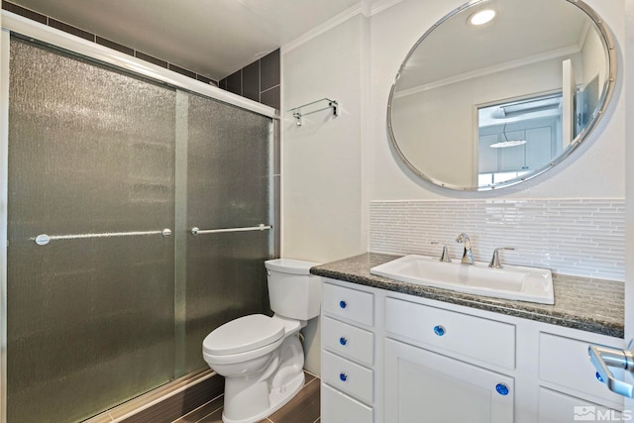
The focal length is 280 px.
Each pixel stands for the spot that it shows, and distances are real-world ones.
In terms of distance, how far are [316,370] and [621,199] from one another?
173 cm

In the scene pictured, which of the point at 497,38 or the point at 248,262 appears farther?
the point at 248,262

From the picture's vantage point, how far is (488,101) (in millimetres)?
1242

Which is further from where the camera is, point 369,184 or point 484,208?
point 369,184

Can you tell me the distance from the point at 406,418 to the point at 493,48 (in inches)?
61.0

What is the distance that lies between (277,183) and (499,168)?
4.53 ft

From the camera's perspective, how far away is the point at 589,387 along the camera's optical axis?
2.17 feet

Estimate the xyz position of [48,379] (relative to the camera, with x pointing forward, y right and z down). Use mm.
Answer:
(1195, -1167, 731)

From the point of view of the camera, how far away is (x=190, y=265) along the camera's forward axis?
1640 millimetres

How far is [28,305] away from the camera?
114cm

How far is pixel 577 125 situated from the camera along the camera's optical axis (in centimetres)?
105

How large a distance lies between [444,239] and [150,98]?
5.56 feet

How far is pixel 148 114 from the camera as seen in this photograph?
1.47 m

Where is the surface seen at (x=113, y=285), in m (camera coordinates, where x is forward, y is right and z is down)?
(1.38, -1.02, 0.37)

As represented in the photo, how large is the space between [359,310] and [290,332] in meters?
0.70

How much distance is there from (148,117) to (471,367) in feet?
5.89

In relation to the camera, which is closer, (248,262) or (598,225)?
(598,225)

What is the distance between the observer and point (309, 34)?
182cm

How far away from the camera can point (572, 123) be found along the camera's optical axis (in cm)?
106

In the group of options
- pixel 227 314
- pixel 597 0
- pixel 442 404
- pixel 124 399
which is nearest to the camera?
pixel 442 404

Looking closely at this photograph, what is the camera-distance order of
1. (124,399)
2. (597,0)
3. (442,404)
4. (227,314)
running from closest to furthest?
(442,404)
(597,0)
(124,399)
(227,314)

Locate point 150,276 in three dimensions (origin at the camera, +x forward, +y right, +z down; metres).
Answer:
(1.50, -0.91, 0.36)

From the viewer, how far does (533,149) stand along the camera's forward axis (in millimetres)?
1127
